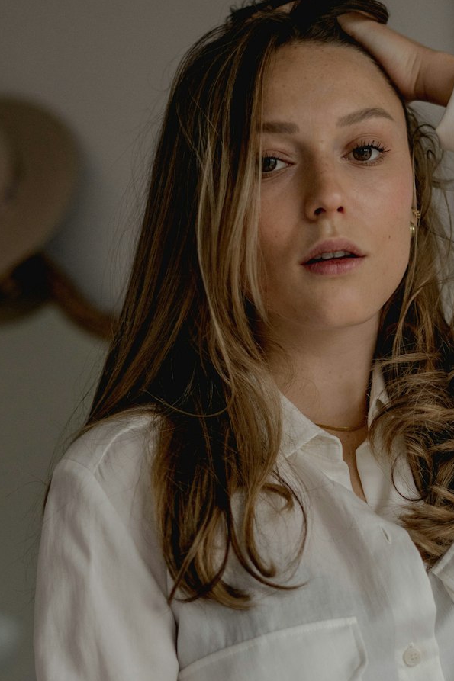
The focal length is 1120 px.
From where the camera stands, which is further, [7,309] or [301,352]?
[7,309]

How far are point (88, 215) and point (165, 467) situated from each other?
122 cm

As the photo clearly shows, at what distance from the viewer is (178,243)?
1146mm

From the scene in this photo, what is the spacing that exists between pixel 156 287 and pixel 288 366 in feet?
0.52

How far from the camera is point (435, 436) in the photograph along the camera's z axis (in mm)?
1143

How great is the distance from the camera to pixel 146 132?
6.86ft

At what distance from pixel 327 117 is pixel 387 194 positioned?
0.30ft

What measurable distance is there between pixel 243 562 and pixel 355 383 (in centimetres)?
26

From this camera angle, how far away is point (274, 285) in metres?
1.07

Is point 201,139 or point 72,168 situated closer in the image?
point 201,139

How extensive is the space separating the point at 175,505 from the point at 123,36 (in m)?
1.36

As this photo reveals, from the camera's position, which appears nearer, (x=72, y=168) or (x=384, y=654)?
(x=384, y=654)

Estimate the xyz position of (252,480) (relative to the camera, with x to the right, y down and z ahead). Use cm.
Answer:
(2, 13, 103)

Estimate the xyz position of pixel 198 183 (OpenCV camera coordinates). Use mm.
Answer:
(-27, -152, 1094)

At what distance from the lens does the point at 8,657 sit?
7.36 feet

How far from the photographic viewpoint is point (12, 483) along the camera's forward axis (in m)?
2.27

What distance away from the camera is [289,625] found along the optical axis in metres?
0.98

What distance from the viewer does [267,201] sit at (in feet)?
3.49

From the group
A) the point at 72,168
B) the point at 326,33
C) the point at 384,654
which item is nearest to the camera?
the point at 384,654

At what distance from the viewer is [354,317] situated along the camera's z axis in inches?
41.3

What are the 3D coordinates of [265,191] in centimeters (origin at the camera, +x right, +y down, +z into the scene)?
(4, -14, 107)

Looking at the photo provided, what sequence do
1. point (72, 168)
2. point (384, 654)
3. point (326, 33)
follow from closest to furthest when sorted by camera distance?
point (384, 654) < point (326, 33) < point (72, 168)

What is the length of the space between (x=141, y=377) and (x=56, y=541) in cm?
22
